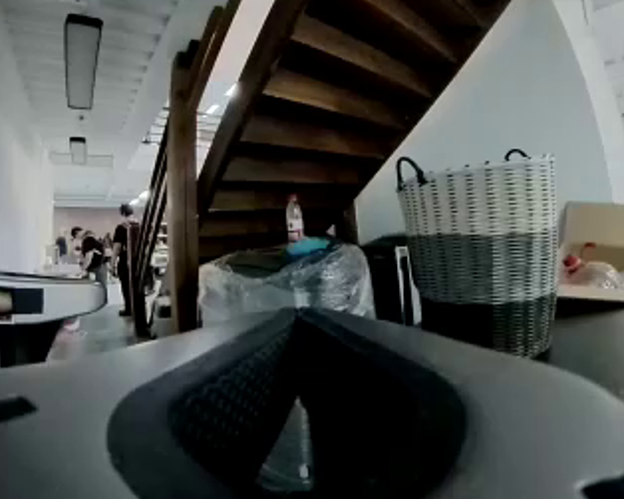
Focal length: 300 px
- What's the distance from my viewpoint to the point at column 539, row 98?
Options: 2.1 meters | 1.4 meters
- 1.4 meters
- What distance is the point at column 471, row 26 from the camera at?
Options: 1.4 meters | 0.9 meters | 0.6 meters
- 1.4 meters
- Is the gap between the camera and the point at column 261, row 277 smaller than 0.4 meters?
Options: Yes | No
- No
- What's the z-distance of the point at column 70, row 126 from the camera?
Options: 2.8 meters | 1.3 meters | 0.6 meters | 6.0 meters
- 2.8 meters
- Which is farther away in this picture, the point at column 181, row 78 or the point at column 410, row 34?
Options: the point at column 181, row 78 | the point at column 410, row 34
- the point at column 181, row 78
